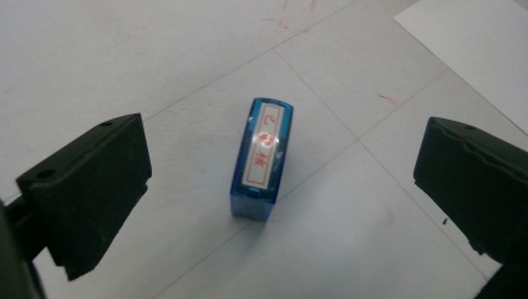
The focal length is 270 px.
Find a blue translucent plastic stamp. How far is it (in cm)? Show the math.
Location: (260, 158)
Edges: (239, 153), (283, 163)
Size in the image = sqrt((283 - 239)^2 + (163 - 153)^2) = 45 px
Physical size ≈ 1.8 cm
Distance = focal length * physical size / size in the image = 270 * 1.8 / 45 = 10.8 cm
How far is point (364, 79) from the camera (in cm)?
19.6
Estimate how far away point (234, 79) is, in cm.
18.9
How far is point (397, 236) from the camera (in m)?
0.157
